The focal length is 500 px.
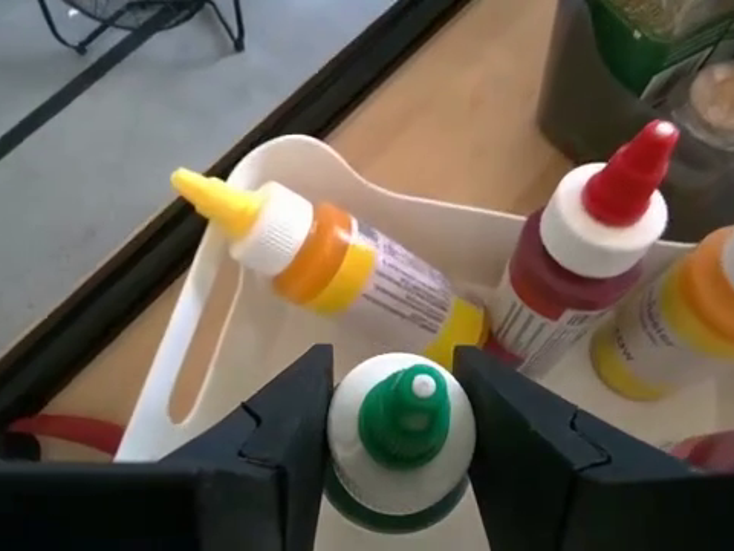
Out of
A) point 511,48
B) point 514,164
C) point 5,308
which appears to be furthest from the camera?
point 5,308

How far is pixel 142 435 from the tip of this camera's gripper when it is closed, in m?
0.078

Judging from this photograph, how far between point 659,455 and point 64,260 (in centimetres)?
135.7

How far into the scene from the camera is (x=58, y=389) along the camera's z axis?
0.211 meters

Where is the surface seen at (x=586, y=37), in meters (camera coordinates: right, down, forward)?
(0.086, -0.093, 0.197)

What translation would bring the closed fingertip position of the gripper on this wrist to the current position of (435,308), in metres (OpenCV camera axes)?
(0.018, -0.009, 0.064)

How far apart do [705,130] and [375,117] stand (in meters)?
0.148

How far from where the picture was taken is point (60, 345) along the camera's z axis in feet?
0.674

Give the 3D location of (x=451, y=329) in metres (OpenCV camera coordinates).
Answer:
(0.030, 0.019, 0.179)

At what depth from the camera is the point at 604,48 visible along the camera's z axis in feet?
0.634

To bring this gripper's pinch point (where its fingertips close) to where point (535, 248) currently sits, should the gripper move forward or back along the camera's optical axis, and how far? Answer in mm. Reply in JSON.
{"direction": "forward", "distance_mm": 32}

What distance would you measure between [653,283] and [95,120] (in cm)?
152.6

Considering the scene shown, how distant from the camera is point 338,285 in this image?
0.156 meters

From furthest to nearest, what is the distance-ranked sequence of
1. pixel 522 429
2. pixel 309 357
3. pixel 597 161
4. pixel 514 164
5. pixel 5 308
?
pixel 5 308
pixel 514 164
pixel 597 161
pixel 309 357
pixel 522 429

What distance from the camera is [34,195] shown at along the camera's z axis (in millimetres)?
1259

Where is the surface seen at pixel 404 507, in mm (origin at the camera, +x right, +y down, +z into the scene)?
(6, 40, 85)

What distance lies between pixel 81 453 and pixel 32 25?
1.854 m

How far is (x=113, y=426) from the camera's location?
20.4 centimetres

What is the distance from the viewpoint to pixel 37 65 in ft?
4.764

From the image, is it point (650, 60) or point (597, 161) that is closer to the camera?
point (650, 60)

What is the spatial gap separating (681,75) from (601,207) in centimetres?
11.5

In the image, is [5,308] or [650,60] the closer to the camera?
[650,60]

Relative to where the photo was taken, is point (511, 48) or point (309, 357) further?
point (511, 48)

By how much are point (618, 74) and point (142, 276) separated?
0.707ft

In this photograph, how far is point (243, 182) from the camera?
0.159 meters

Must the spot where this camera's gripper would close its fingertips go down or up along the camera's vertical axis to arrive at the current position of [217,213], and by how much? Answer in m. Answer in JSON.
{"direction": "up", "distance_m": 0.038}

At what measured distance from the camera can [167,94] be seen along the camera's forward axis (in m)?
1.378
